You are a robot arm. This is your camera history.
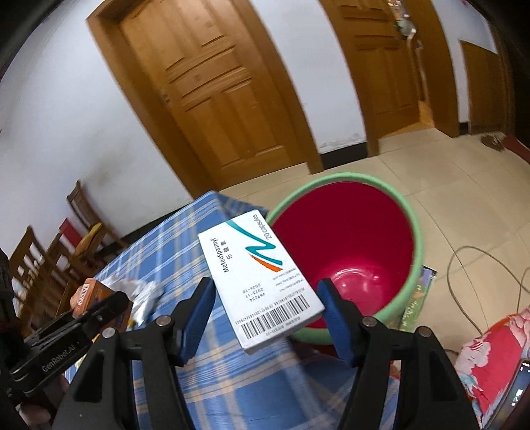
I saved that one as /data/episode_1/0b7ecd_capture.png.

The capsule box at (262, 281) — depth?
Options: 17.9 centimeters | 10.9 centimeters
10.9 centimeters
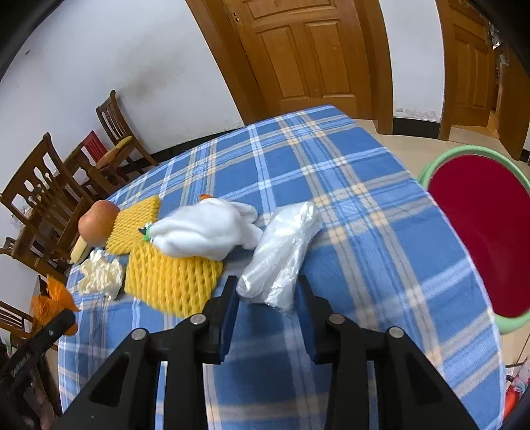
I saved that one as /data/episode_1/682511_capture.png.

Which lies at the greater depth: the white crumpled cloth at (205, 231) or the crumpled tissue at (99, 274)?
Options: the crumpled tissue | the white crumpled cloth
the crumpled tissue
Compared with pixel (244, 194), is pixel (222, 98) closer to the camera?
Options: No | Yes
No
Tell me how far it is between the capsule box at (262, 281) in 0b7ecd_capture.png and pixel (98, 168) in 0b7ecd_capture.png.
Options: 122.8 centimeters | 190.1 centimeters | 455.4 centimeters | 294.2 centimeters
190.1 centimeters
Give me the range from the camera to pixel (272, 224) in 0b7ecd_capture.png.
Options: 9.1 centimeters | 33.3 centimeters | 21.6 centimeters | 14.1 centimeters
33.3 centimeters
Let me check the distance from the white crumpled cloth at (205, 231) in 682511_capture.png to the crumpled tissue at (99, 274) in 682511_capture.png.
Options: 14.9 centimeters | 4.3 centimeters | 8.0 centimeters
14.9 centimeters
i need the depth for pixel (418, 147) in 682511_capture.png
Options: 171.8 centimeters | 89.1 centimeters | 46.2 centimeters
89.1 centimeters
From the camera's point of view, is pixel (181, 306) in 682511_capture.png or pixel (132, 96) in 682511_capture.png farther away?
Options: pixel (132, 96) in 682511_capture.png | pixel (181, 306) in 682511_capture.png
pixel (132, 96) in 682511_capture.png
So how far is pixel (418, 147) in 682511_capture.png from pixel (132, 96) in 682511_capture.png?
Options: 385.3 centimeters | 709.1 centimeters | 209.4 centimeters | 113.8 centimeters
209.4 centimeters
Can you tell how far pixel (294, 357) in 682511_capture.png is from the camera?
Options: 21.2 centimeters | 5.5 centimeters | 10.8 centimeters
10.8 centimeters
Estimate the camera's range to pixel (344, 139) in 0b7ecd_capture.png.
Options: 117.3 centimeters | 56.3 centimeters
117.3 centimeters
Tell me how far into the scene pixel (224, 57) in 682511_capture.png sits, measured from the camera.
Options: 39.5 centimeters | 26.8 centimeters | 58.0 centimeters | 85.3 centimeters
85.3 centimeters
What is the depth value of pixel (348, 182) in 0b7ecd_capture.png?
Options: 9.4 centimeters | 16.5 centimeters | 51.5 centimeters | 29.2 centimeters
29.2 centimeters
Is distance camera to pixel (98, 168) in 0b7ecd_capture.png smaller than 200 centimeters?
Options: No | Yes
Yes
